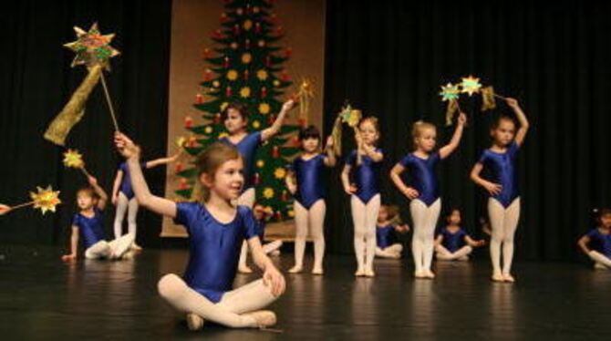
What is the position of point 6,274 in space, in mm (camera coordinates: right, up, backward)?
(-2132, -745, -4719)

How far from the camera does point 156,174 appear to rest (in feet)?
30.0

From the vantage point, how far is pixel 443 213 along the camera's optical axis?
29.1 feet

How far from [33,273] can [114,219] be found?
4.24m

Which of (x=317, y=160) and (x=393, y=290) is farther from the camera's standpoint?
(x=317, y=160)

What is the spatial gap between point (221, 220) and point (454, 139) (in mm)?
2992

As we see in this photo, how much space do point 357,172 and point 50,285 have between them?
2.56 meters

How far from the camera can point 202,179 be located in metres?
2.93

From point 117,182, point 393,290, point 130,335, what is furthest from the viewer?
point 117,182

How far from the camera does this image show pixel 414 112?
29.8 feet

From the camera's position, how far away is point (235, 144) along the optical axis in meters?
5.07

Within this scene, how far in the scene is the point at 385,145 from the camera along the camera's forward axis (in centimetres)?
903

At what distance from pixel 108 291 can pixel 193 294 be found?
4.59 ft

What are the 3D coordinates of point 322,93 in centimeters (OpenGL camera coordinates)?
(23, 107, -915)

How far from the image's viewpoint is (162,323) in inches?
112

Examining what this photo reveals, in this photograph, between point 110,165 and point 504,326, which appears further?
point 110,165

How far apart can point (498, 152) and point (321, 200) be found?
4.98ft

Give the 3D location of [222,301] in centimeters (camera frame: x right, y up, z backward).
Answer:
(-35, -56, -281)

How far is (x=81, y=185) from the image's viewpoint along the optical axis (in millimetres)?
9180

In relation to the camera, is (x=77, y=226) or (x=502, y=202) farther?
(x=77, y=226)

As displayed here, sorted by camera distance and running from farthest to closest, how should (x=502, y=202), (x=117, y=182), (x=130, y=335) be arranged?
1. (x=117, y=182)
2. (x=502, y=202)
3. (x=130, y=335)

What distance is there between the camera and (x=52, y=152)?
30.6 ft

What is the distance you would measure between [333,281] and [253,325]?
2.22 meters
